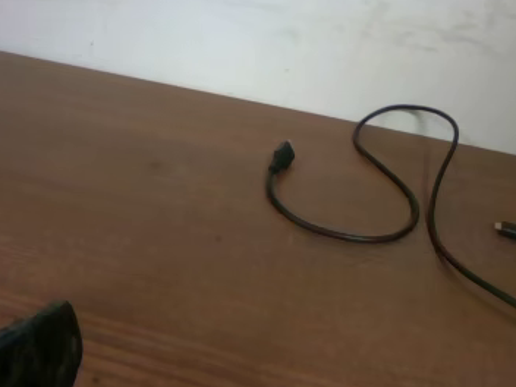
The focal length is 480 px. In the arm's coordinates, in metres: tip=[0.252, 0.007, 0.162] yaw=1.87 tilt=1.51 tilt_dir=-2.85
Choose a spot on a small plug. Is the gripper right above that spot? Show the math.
Small plug: at (512, 230)
Where the gripper would land: below the picture
Offset right in the picture: about 0.216 m
Offset up in the picture: about 0.304 m
Picture right, in the arm's axes = (cos(yaw), sin(yaw)) = (cos(1.87), sin(1.87)) = (-0.295, 0.956)
Picture up, in the arm's axes = (-sin(yaw), cos(yaw)) = (-0.956, -0.295)
Move = offset right * picture right + offset up * picture up = 0.216 * (-0.295, 0.956) + 0.304 * (-0.956, -0.295) = (-0.354, 0.117) m
Goal = tip + move = (0.252, 0.007) + (-0.354, 0.117) = (-0.102, 0.124) m
Length of the move = sqrt((-0.354)^2 + 0.117^2) = 0.373 m
Lined up (within 0.02 m)? 0.373 >= 0.02, so no
